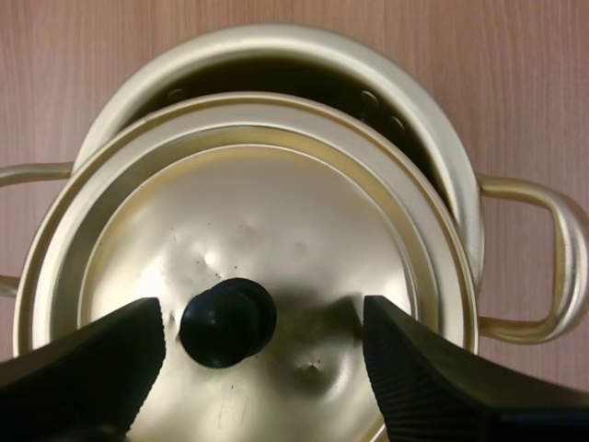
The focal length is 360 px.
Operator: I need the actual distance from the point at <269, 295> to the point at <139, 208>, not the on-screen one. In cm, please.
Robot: The distance is about 5.9 centimeters.
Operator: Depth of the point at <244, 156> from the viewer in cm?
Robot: Somewhere near 13.0 centimeters.
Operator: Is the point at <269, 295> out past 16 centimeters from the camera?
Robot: No.
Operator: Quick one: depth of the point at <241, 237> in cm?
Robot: 12.9 centimeters from the camera.
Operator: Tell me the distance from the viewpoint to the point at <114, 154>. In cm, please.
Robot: I'd estimate 13.0 centimeters.
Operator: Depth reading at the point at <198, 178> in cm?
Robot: The depth is 13.1 centimeters.
